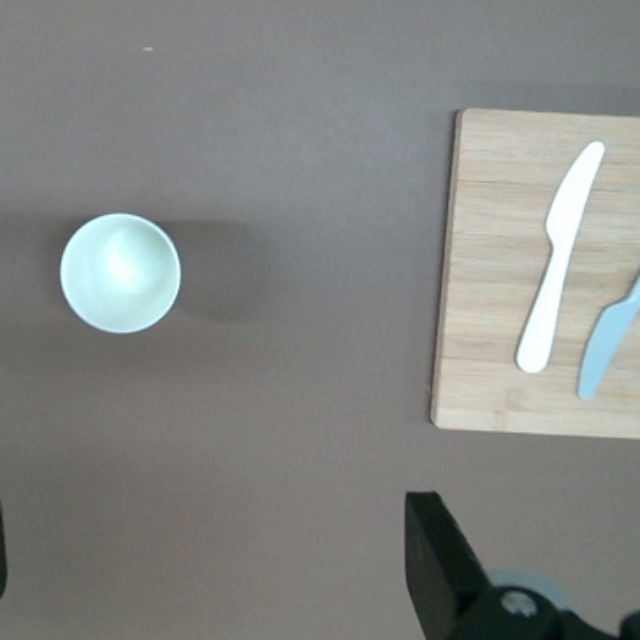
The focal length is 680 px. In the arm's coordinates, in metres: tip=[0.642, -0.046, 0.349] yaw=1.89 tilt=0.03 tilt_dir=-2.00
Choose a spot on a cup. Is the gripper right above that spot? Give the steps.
Cup: at (122, 268)
Spot straight below the gripper: (239, 291)
Offset right in the image: about -0.081 m
Offset up in the image: about 0.024 m
Image right, in the arm's axes = (cos(yaw), sin(yaw)) = (cos(1.89), sin(1.89)) = (-0.314, 0.949)
Image up, in the arm's axes = (-sin(yaw), cos(yaw)) = (-0.949, -0.314)
Move = offset right * image right + offset up * image up = -0.081 * (-0.314, 0.949) + 0.024 * (-0.949, -0.314) = (0.003, -0.084) m
Goal = tip + move = (0.642, -0.046) + (0.003, -0.084) = (0.645, -0.130) m
Distance to move = sqrt(0.003^2 + (-0.084)^2) = 0.084 m
Lined up (within 0.02 m)? 0.084 >= 0.02, so no
